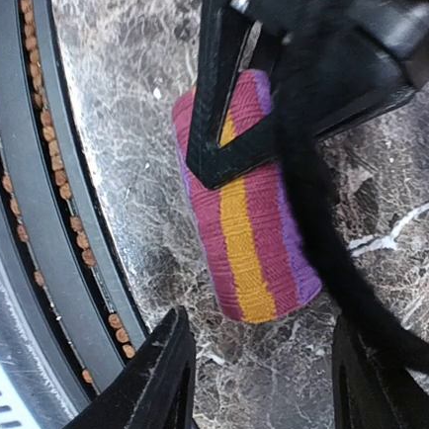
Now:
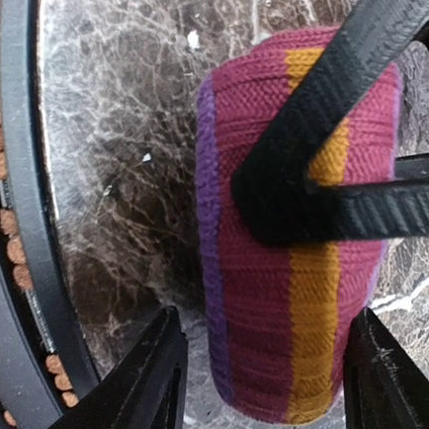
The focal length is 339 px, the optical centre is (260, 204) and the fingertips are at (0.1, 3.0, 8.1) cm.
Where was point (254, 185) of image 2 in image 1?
[191, 160]
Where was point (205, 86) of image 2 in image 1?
[170, 117]
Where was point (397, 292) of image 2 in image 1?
[373, 232]
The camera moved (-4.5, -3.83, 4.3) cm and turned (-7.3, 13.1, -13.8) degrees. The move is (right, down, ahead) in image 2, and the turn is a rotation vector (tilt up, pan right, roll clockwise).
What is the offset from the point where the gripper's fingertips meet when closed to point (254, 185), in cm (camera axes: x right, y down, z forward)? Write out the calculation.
In image 1: (191, 160)
Lens distortion: small
Without the rotation = (191, 160) rotated by (7.3, -13.1, 13.8) degrees = (122, 83)
Shift in x = 122 - 254 = -132 px
Pixels from centre = 122 - 260 = -138 px
Depth = (focal length · move right - pixels from centre · move ahead) / shift = (339 · (-4.5) - (-138) · 4.3) / (-132) = (-1525.5 - (-593.4)) / (-132) = -932.1 / (-132) = 7.1 cm
Right of the camera = (x - centre x) · depth / focal length = (254 - 260) · 7.1 / 339 = -0.1 cm
Down from the camera = (y - centre y) · depth / focal length = (185 - 204) · 7.1 / 339 = -0.4 cm
From the fingertips = (right, down, depth) - fingertips = (-0.1, -0.4, 7.1) - (0.1, 3.0, 8.1) = (-0.2, -3.4, -1.0) cm
If I closed now, would that point be between the fingertips? no
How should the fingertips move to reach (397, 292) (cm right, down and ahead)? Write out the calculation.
In image 1: (373, 232)
Lens distortion: large, but it has little effect on this depth
Without the rotation = (373, 232) rotated by (7.3, -13.1, 13.8) degrees = (288, 204)
Shift in x = 288 - 397 = -109 px
Pixels from centre = 288 - 260 = 28 px
Depth = (focal length · move right - pixels from centre · move ahead) / shift = (339 · (-4.5) - 28 · 4.3) / (-109) = (-1525.5 - 120.4) / (-109) = -1645.9 / (-109) = 15.1 cm
Right of the camera ≈ 6.6 cm
Down from the camera ≈ 4.2 cm
From the fingertips = (right, down, depth) - fingertips = (6.6, 4.2, 15.1) - (0.1, 3.0, 8.1) = (6.5, 1.2, 7.0) cm
If I closed now, would that point be between the fingertips? no
